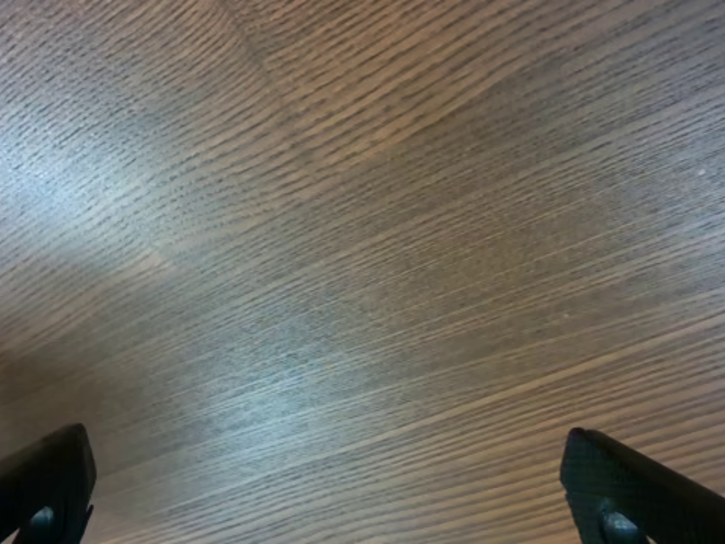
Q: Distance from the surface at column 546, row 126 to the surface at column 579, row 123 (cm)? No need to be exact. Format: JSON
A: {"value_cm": 1}
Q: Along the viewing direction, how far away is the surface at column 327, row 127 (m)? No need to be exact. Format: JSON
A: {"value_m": 0.17}
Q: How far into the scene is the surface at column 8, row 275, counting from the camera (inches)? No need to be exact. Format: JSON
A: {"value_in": 8}
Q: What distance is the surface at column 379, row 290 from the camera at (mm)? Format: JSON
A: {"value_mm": 196}
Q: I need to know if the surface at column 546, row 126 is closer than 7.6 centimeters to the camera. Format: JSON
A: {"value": false}
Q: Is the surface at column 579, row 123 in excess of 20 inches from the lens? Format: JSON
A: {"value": false}
